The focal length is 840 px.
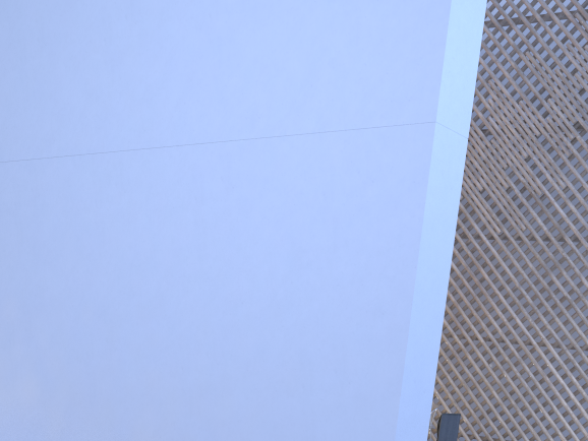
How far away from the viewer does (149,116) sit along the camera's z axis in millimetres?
3673

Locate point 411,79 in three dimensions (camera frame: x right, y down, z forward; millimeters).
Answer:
(360, -399, 2828)

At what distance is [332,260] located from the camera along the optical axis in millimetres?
2910

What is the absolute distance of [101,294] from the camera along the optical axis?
3.74 meters

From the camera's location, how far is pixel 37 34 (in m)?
4.29

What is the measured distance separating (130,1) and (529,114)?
3797 mm

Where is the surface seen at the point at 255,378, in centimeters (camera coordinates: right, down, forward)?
(-14, 55, 305)

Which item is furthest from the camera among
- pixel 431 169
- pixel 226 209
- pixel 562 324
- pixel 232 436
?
pixel 562 324

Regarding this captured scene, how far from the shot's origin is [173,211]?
349 cm

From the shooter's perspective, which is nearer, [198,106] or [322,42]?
[322,42]

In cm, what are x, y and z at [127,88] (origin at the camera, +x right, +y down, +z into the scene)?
(-67, -49, 379)

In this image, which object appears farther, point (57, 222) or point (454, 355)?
point (454, 355)

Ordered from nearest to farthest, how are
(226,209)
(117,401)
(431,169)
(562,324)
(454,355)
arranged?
(431,169)
(226,209)
(117,401)
(562,324)
(454,355)

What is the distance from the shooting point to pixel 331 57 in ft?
10.1

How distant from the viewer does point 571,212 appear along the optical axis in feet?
21.3

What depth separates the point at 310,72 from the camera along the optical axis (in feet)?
10.2

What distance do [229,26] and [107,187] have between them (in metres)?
0.86

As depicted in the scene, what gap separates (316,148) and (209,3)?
0.80 m

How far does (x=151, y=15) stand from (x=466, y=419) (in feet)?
13.5

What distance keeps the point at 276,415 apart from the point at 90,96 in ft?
5.64

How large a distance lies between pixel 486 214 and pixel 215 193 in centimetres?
391

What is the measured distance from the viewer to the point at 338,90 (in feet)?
9.91

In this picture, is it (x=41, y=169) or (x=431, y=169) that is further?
(x=41, y=169)
